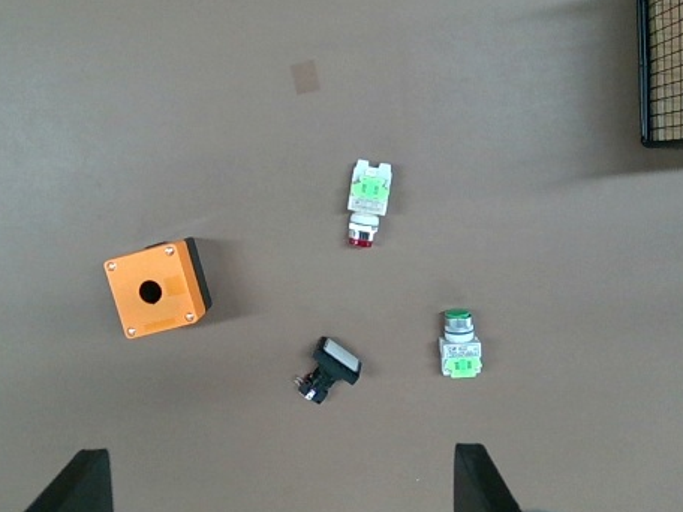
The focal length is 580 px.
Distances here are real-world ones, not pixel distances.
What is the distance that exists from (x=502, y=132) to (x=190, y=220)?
322 millimetres

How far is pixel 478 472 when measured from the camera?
13.4cm

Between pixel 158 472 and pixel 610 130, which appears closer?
pixel 610 130

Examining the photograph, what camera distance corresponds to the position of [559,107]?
22.22 inches

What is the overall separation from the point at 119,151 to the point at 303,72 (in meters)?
0.202

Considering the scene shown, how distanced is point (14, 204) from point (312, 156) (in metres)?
0.311

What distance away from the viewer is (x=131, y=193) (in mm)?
581

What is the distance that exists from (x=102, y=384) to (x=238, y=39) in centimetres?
38.4

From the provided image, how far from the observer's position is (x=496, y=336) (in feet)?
1.966

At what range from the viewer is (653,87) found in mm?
554

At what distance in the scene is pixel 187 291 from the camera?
1.738 feet

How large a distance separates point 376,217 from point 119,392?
331 mm

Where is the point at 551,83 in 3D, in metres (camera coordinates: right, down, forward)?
(0.203, -0.167, 0.561)

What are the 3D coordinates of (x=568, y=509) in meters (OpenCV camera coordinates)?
(0.240, 0.269, 0.627)

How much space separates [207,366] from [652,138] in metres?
0.498

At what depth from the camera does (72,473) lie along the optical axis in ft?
0.437

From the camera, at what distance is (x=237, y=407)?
2.014 ft

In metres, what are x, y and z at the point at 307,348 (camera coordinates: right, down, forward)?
(-0.035, 0.095, 0.603)

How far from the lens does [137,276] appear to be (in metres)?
0.528

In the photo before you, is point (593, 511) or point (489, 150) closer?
point (489, 150)
